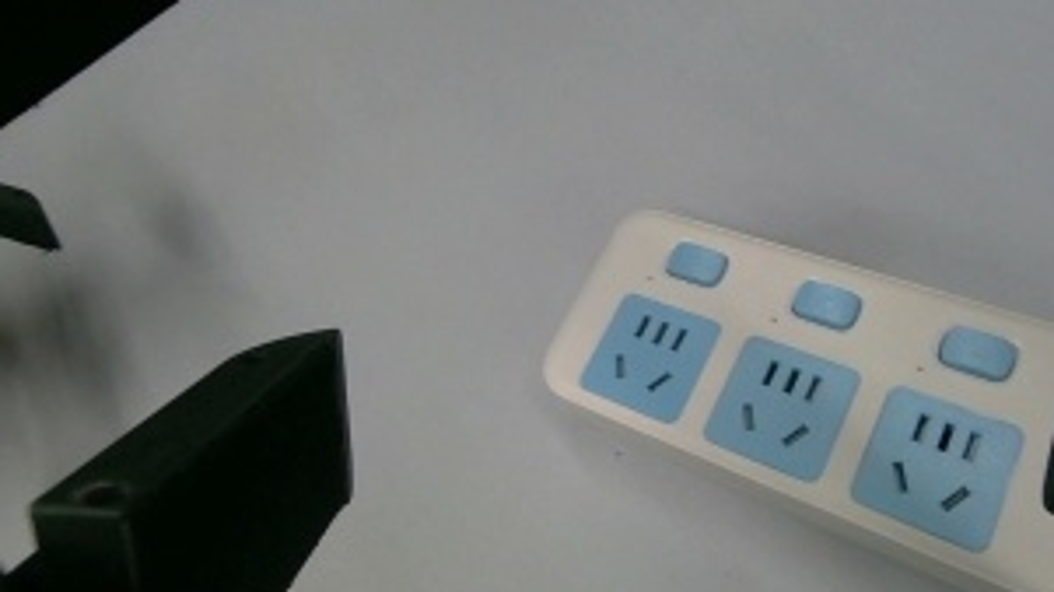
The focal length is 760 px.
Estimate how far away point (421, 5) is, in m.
0.384
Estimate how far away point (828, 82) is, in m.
0.289
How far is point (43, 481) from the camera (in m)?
0.314
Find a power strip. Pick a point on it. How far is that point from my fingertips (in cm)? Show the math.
Where the fingertips would meet: pixel (678, 345), depth ≈ 11.2 cm
Power strip: pixel (824, 408), depth ≈ 20.5 cm
Ahead = object depth - fingertip depth = 20.5 - 11.2 = 9.3 cm
Right of the fingertips ≈ 4.7 cm
Down from the fingertips ≈ 2.2 cm
Straight-line distance = sqrt(ahead^2 + right^2 + down^2) = sqrt(9.3^2 + 4.7^2 + 2.2^2) = 10.6 cm
